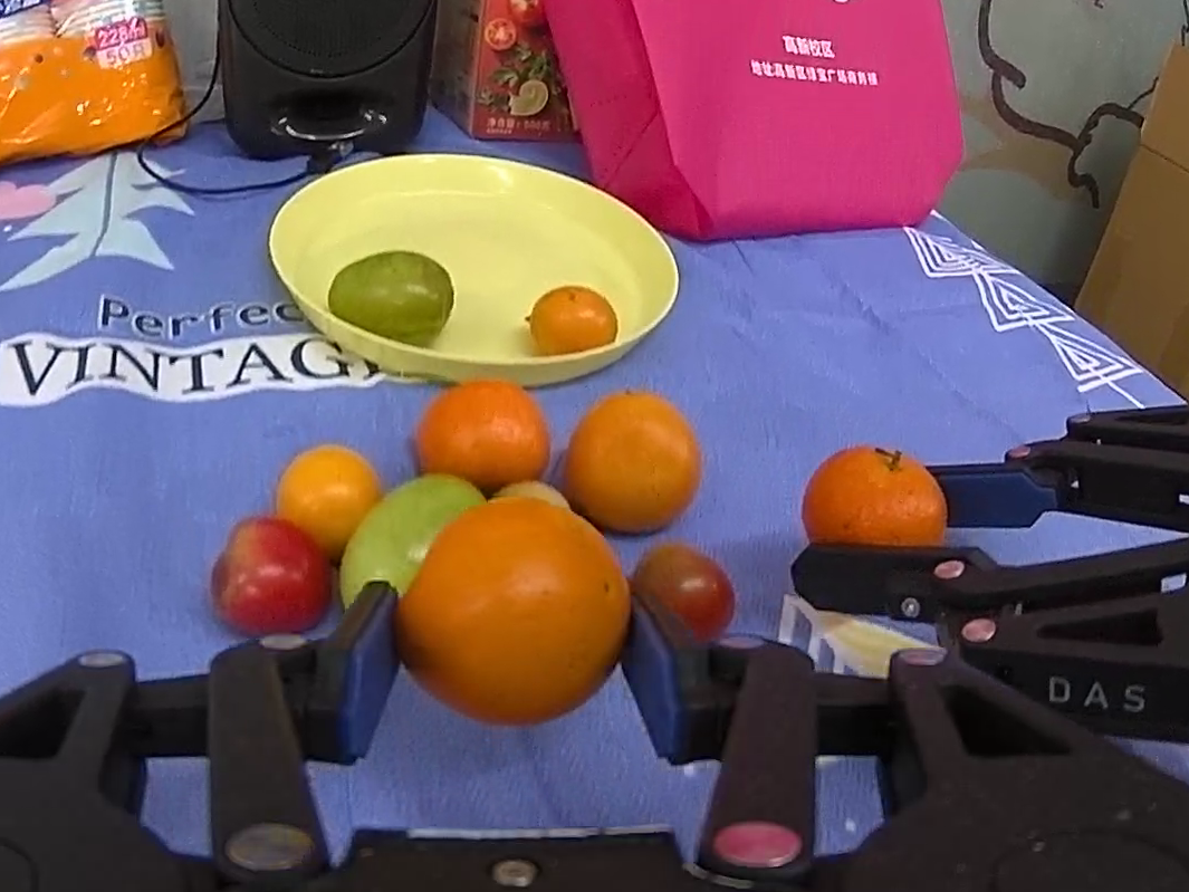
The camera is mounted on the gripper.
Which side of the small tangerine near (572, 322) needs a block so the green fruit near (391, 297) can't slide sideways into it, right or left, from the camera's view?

left

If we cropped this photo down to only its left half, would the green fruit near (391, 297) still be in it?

yes

